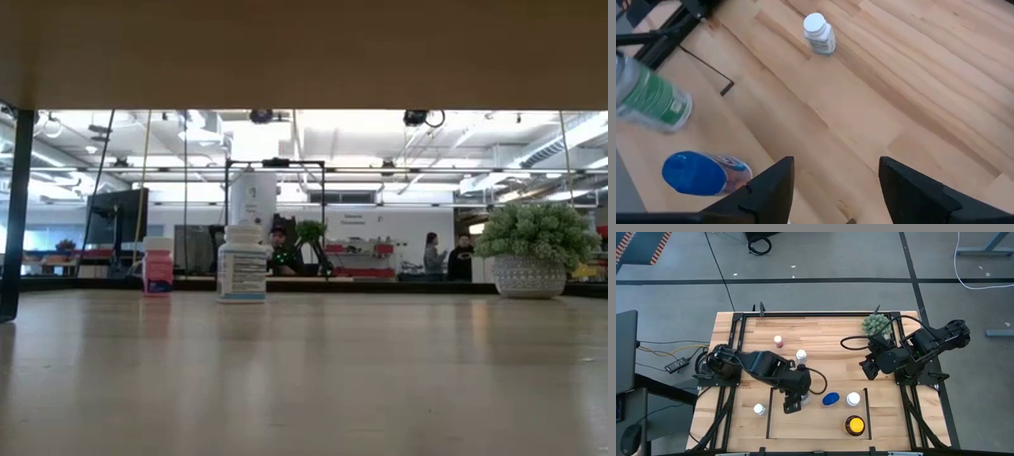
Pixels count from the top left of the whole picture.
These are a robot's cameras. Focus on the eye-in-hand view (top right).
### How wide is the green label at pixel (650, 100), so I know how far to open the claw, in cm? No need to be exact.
~6 centimeters

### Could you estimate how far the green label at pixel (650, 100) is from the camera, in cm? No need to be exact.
~25 centimeters

